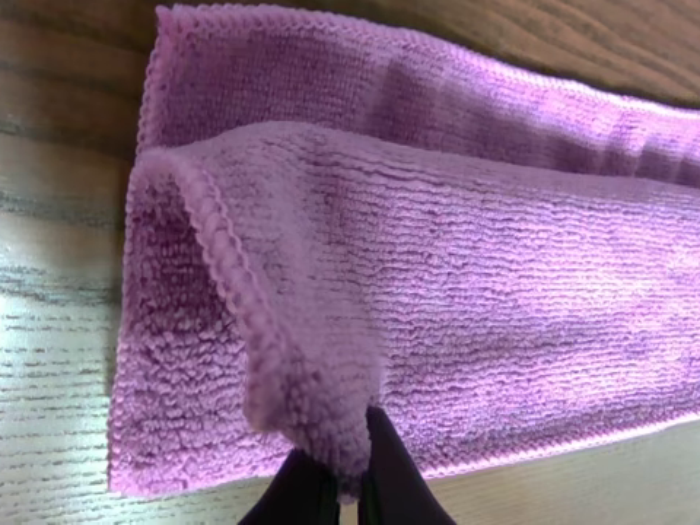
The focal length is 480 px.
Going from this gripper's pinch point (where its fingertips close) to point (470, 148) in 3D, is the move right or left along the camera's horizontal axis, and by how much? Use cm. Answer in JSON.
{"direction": "right", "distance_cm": 3.8}

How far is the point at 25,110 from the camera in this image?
93mm

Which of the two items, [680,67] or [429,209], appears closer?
[429,209]

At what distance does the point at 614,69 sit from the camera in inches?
6.31

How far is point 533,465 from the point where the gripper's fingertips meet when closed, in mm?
179

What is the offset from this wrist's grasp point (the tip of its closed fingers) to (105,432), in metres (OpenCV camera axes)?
(-0.063, 0.012, 0.030)

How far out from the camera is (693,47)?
173mm

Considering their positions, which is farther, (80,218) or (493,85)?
(493,85)

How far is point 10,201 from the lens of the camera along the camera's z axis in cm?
9.8

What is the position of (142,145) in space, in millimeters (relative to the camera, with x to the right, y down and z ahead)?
(-45, -25, 102)

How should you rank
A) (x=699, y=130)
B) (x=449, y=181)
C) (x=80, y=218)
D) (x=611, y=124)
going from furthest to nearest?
1. (x=699, y=130)
2. (x=611, y=124)
3. (x=449, y=181)
4. (x=80, y=218)

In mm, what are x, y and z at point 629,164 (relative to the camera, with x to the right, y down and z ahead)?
(103, -36, 175)

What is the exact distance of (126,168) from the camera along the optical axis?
0.105 metres

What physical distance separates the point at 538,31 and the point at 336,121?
0.234 ft

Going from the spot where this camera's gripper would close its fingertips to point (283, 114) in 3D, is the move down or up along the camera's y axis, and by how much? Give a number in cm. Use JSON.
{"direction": "up", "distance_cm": 6.9}

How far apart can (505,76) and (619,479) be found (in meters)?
0.265

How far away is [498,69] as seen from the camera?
0.445 ft

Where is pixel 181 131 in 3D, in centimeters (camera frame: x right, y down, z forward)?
(-3.7, -2.9, 10.4)

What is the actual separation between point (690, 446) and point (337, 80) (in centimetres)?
34.7

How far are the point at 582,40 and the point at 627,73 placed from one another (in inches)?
1.07

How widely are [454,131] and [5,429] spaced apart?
14.2 centimetres

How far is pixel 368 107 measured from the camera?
0.122 m

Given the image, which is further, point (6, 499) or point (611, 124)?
point (611, 124)

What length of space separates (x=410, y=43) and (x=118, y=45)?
2.67 inches

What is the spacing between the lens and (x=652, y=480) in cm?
31.0

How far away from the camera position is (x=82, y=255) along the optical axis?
10.8cm

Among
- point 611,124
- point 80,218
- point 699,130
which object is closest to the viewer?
point 80,218
